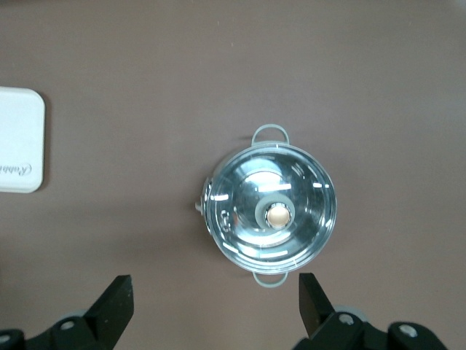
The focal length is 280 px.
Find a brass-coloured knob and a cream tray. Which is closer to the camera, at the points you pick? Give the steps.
Brass-coloured knob: pixel (278, 216), depth ≈ 46.2 cm
Cream tray: pixel (21, 139), depth ≈ 60.1 cm
Comparison: 46.2 < 60.1
Closer to the camera: brass-coloured knob
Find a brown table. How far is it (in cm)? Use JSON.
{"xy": [219, 81], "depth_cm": 62.0}
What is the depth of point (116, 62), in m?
0.604
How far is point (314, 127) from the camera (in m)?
0.639
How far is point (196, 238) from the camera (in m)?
0.642
